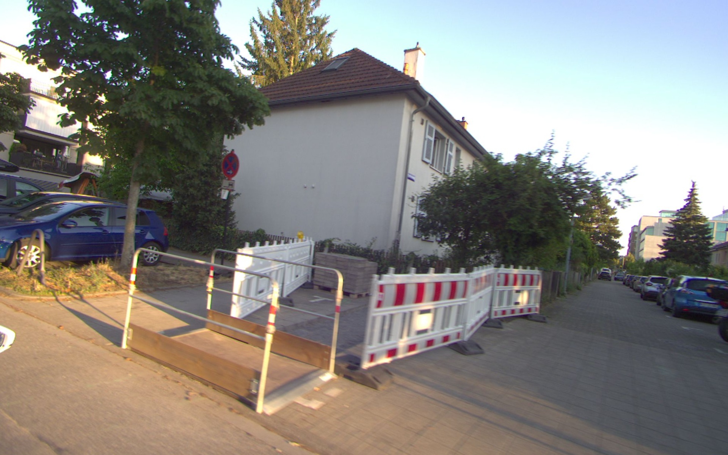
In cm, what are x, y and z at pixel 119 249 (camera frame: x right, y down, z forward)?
(-586, 28, 891)

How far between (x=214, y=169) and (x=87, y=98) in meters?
6.34

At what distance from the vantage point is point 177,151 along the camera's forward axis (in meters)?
8.66

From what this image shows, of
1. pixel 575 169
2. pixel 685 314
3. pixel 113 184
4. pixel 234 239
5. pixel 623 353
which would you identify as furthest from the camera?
pixel 113 184

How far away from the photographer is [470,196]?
8885 mm

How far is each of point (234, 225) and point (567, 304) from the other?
44.4 ft

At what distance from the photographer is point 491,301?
24.3 feet

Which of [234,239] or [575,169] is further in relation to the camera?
[234,239]

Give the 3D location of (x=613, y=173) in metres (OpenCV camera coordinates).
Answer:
(5.61, -1.39, 8.47)

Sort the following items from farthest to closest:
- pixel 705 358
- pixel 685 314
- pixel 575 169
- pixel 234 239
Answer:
pixel 685 314, pixel 234 239, pixel 575 169, pixel 705 358

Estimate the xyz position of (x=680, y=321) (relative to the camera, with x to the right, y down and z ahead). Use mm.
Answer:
(11344, 2908, 13490)

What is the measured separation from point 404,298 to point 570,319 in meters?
7.46

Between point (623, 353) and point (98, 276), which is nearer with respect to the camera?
point (623, 353)

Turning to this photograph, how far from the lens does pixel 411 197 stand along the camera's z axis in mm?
12592

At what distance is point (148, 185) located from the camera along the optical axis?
7603 mm

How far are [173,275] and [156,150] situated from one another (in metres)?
2.80

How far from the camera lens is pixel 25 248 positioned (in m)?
7.27

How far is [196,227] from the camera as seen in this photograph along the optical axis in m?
13.5

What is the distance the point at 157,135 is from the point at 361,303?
5.40m

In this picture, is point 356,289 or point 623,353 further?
point 356,289

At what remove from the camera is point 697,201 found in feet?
152

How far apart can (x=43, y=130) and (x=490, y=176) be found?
3772cm

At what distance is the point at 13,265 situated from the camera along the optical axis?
6.76 m
